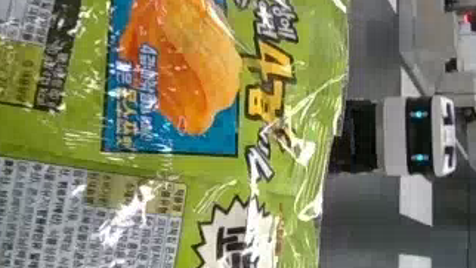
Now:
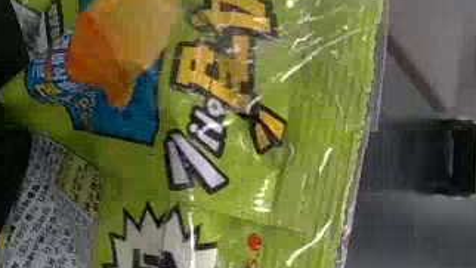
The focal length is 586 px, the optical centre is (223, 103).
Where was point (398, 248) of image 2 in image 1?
hidden
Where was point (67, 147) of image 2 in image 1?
moved
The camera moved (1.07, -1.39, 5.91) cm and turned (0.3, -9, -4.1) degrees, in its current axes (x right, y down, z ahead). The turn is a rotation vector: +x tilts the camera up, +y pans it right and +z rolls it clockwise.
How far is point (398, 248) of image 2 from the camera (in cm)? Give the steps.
In image 1: hidden, so can't triangulate
Depth ≈ 313.0 cm
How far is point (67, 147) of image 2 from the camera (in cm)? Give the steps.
In image 1: it moved, so can't triangulate
Depth ≈ 14.7 cm
